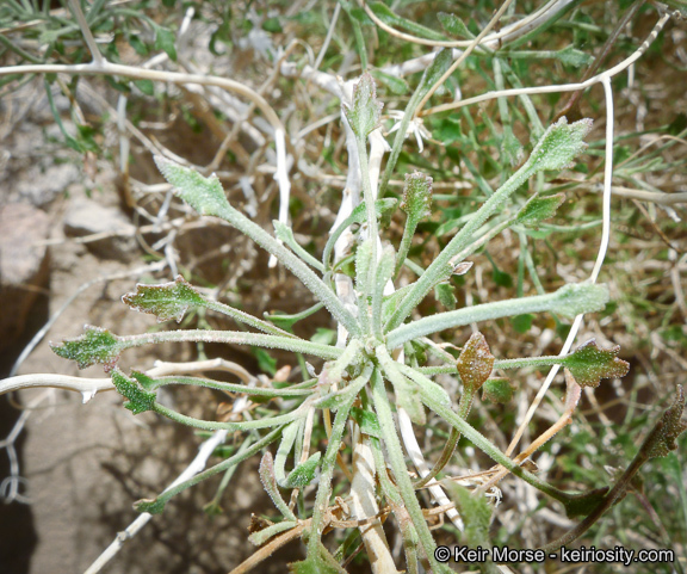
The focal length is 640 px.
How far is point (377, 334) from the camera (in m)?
0.08
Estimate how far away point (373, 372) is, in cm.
7.9
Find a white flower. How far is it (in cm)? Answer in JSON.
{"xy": [412, 128], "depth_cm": 9.8}
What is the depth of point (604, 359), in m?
0.08
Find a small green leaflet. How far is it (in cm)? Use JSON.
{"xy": [165, 300], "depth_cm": 7.7}
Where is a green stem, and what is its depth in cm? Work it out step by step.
Position in the image: (233, 339)
Opposite edges: (121, 337), (340, 349)
Apparent size = sqrt((340 - 121)**2 + (349 - 337)**2) = 219 px
Actual size ~ 2.6 cm
Distance from the camera = focal length * actual size / apparent size = 640 * 2.6 / 219 = 7.6 cm
